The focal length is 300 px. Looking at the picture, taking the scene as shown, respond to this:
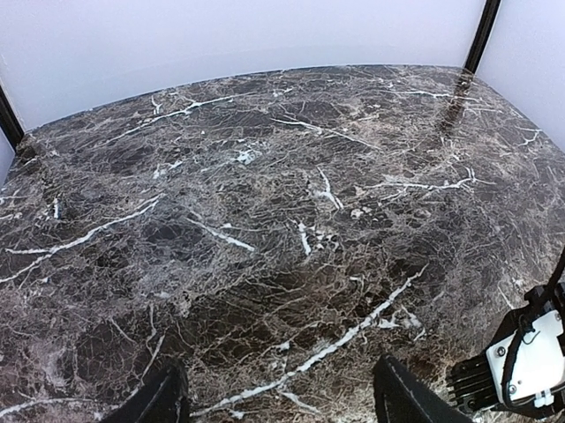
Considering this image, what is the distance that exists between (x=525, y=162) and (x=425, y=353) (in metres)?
0.44

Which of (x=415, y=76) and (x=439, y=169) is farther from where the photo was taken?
(x=415, y=76)

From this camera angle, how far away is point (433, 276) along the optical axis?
28.4 centimetres

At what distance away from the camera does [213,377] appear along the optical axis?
22.2 centimetres

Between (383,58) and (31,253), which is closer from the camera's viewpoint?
(31,253)

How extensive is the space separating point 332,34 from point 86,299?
0.64 meters

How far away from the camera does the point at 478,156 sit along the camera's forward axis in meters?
0.42

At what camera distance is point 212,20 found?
472 mm

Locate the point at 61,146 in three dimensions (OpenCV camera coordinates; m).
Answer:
(-0.355, -0.110, 0.409)

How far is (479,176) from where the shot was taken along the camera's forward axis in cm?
38.7

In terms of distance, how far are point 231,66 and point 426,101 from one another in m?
0.39

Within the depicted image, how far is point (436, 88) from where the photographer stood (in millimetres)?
564

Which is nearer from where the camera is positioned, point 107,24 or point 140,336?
point 140,336

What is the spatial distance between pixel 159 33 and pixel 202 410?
22.24 inches

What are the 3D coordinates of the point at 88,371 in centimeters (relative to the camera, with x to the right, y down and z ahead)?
(-16.8, 14.4, 21.2)

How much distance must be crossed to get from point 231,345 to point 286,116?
1.118 ft

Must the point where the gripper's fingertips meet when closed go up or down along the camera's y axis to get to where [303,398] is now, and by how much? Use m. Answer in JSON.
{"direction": "down", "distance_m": 0.096}

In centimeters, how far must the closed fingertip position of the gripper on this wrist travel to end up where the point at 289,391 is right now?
15.4

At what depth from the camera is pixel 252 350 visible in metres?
0.24

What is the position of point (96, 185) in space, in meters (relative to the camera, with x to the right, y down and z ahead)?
(-0.237, -0.036, 0.354)

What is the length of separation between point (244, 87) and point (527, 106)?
29.69 inches

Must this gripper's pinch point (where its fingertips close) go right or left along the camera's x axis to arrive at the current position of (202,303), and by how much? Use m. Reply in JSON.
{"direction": "left", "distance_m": 0.069}

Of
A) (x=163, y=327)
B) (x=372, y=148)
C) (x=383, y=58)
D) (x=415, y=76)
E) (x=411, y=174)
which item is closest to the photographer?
(x=163, y=327)

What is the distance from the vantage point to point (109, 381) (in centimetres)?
21.0

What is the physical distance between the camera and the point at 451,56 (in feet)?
2.27

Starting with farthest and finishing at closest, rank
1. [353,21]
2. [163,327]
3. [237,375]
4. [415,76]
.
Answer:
1. [415,76]
2. [353,21]
3. [163,327]
4. [237,375]

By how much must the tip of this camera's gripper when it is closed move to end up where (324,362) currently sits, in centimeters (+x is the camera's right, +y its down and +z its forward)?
(3.9, 7.3, 14.0)
